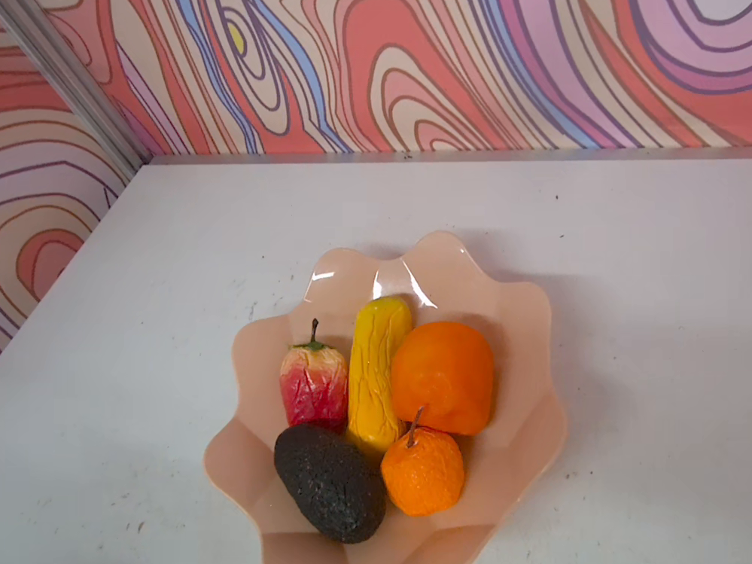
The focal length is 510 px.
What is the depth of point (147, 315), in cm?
54.6
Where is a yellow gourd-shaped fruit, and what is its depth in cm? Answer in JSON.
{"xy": [386, 321], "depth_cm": 38.8}
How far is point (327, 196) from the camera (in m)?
0.58
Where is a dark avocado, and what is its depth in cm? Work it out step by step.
Location: (330, 478)
Opposite edges: (285, 430), (375, 531)
Size in pixels = sqrt((375 - 285)^2 + (531 - 430)^2) = 135 px
Real size: about 8.9 cm
Distance from the camera = focal length * real size / size in pixels = 510 * 8.9 / 135 = 33.6 cm
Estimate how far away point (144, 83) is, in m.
0.66
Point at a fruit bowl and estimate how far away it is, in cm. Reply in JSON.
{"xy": [421, 550], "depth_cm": 30.2}
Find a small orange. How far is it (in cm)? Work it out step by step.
Location: (446, 356)
Opposite edges: (439, 429), (446, 322)
Size in pixels = sqrt((446 - 439)^2 + (429 - 322)^2) = 107 px
Real size: about 6.7 cm
Distance from the camera = focal length * real size / size in pixels = 510 * 6.7 / 107 = 31.9 cm
